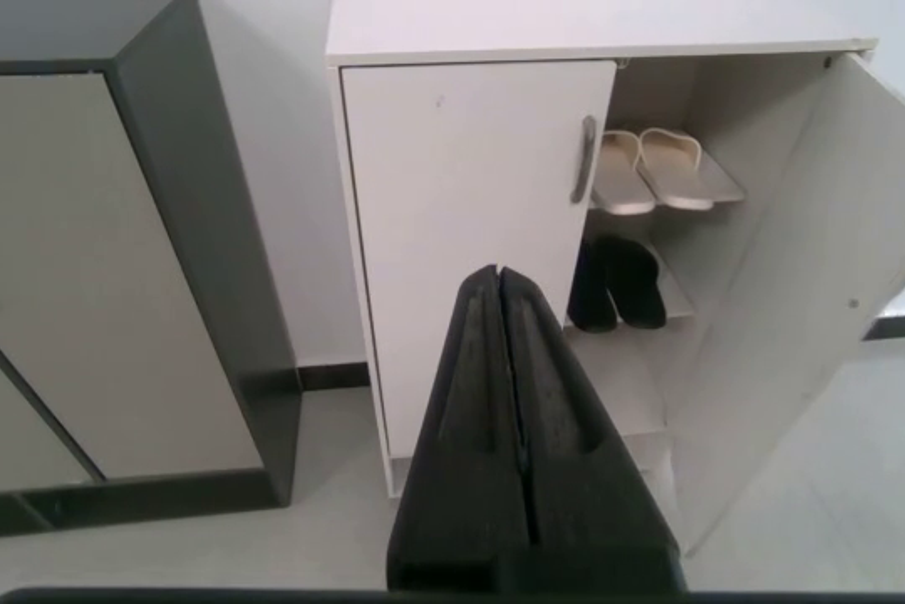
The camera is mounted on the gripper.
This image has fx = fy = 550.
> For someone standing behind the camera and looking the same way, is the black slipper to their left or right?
right
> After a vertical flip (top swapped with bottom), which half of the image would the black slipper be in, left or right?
right
